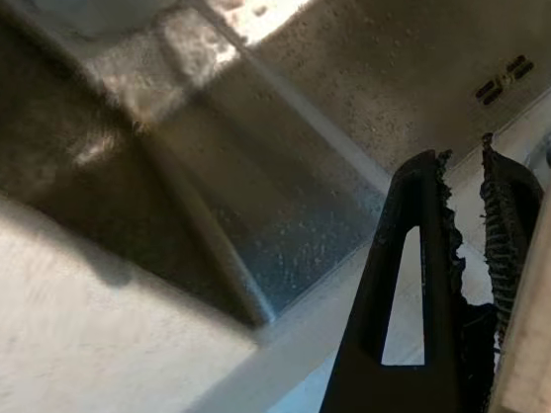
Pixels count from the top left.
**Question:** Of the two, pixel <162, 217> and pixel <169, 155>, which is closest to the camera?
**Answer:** Pixel <162, 217>.

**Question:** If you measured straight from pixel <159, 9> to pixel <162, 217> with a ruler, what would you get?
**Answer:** About 14.9 cm.

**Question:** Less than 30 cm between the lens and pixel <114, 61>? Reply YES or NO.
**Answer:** NO.

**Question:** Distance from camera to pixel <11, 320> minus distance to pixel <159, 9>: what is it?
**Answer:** About -20.0 cm.

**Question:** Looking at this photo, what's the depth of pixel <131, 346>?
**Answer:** About 33.7 cm.

